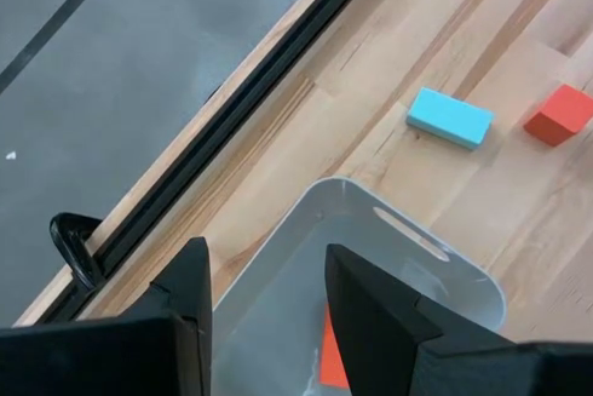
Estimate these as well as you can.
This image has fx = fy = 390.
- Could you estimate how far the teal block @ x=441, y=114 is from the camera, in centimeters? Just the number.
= 31.9
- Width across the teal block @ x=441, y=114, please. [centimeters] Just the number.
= 3.3
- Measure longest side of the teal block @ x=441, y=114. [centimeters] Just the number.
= 6.0
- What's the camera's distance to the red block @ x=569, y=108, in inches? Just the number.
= 11.3
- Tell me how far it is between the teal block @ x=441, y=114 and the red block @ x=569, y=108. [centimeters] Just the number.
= 8.7
